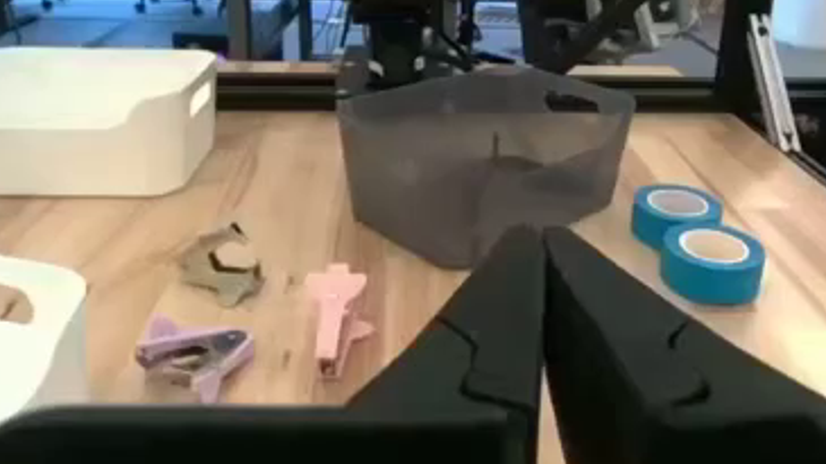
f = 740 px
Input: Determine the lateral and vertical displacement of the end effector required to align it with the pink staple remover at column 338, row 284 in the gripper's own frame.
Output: left: 8.2cm, then down: 14.9cm
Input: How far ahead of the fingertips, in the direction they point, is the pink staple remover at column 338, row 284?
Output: 23.3cm
